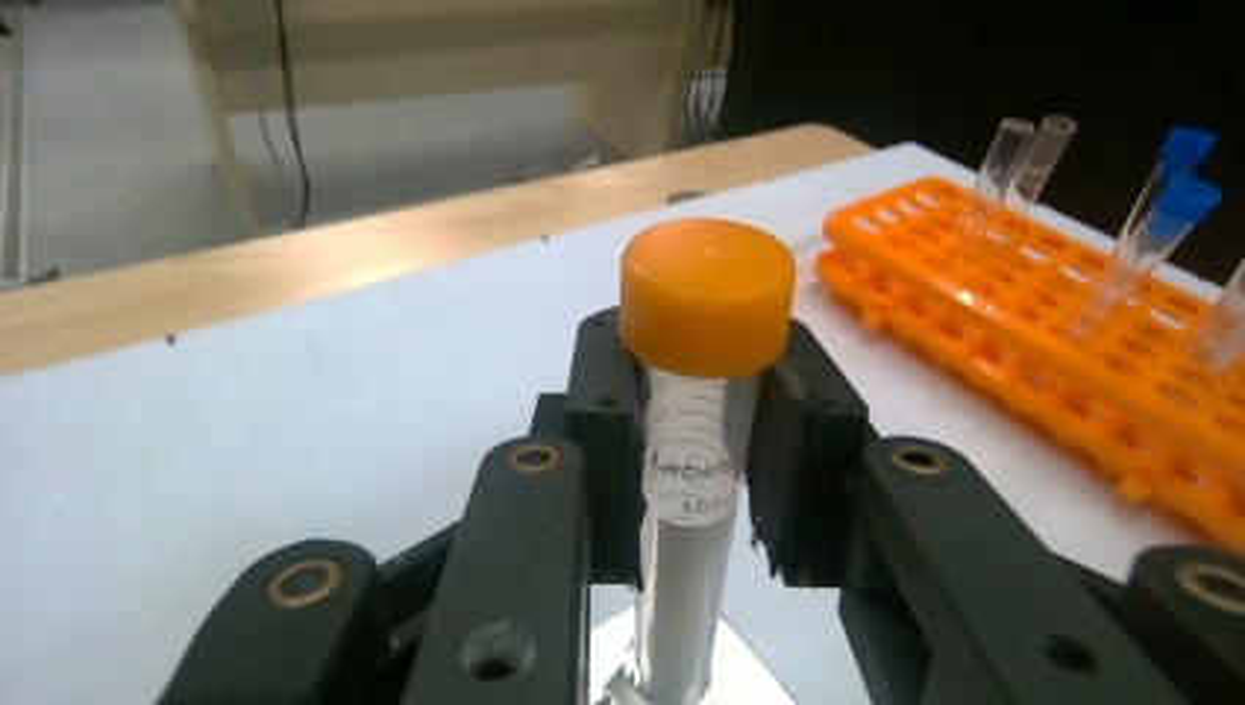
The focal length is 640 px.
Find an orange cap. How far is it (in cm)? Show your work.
Location: (706, 268)
Edge pixels: (623, 289), (789, 307)
Size in the image = sqrt((789 - 623)^2 + (307 - 289)^2) = 167 px
True size ≈ 2.1 cm
Distance from the camera = focal length * true size / size in the image = 640 * 2.1 / 167 = 8.0 cm
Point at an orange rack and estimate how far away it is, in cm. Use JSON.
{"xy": [973, 298], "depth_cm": 30.7}
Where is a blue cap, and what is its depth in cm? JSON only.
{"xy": [1190, 198], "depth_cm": 23.2}
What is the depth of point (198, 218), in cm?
156.5
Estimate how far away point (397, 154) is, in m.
1.897
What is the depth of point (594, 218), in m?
0.455
